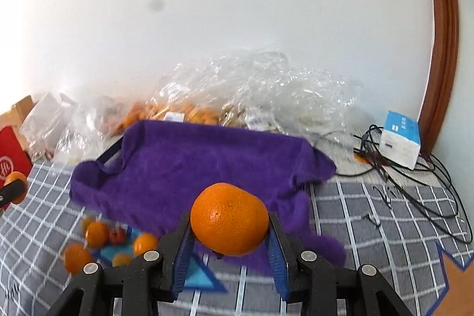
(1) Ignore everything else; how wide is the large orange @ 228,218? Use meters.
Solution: Looks like 0.040 m.
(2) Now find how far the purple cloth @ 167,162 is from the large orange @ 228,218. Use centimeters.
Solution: Looks like 26.3 cm.
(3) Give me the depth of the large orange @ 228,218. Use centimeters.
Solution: I'd estimate 9.5 cm.
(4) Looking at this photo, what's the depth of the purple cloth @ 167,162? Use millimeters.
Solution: 335 mm.
